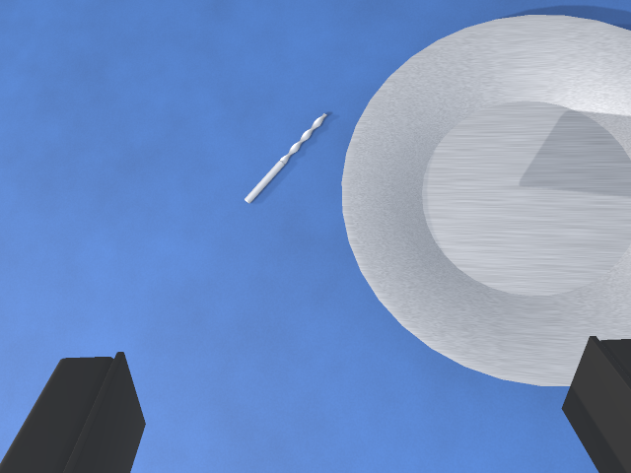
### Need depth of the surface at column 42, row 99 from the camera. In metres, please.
0.261 metres

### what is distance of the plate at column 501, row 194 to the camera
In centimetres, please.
19.7 centimetres

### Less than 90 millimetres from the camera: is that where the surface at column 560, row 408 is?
no

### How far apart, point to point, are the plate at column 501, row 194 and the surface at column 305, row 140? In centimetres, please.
9.1 centimetres

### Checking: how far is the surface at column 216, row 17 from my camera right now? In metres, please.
0.252 metres

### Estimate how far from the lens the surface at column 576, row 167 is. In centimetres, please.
19.4 centimetres

